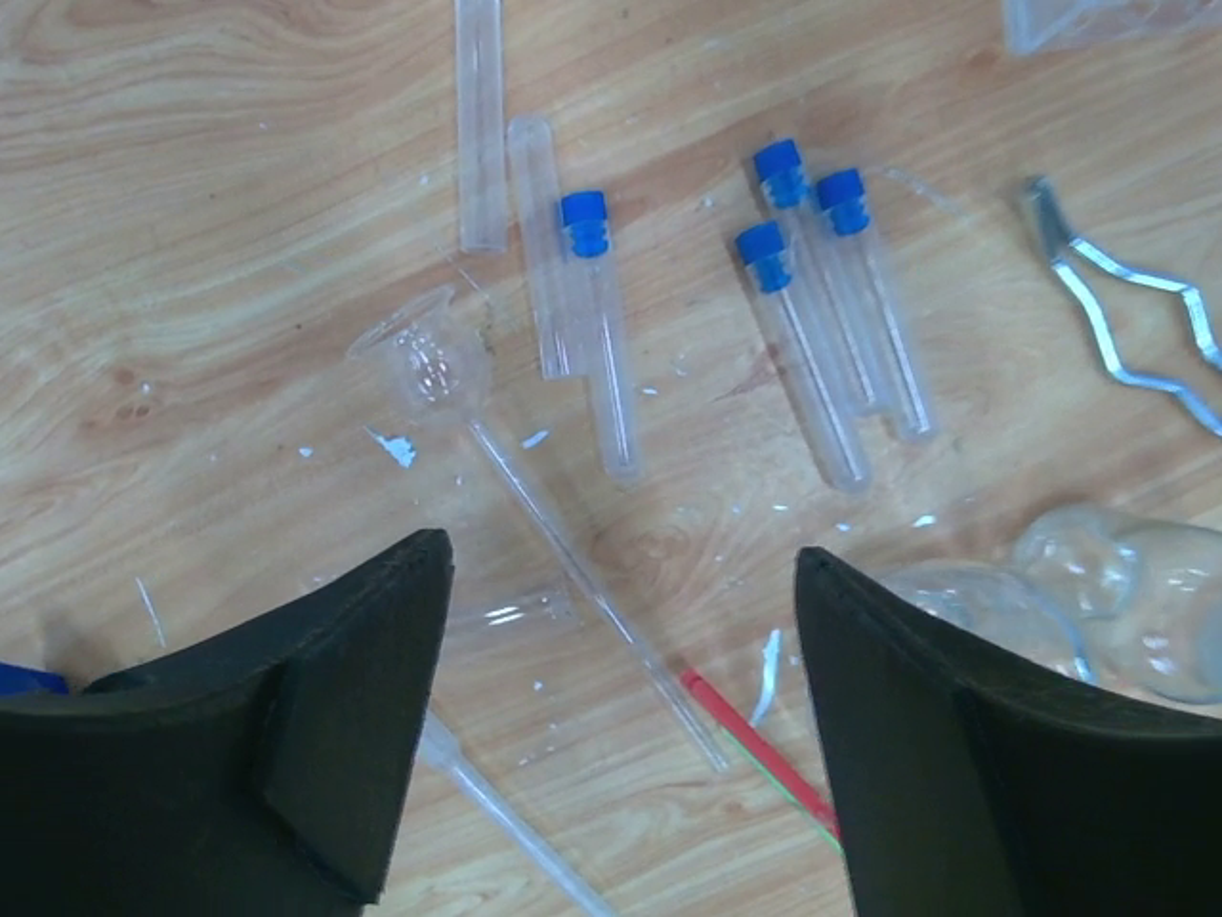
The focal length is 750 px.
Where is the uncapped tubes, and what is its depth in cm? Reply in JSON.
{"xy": [480, 115], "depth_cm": 21.8}
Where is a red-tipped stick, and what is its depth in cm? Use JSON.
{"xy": [755, 751], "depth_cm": 23.8}
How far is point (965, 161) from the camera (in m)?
0.225
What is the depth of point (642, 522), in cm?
23.4
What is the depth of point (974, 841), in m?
0.073
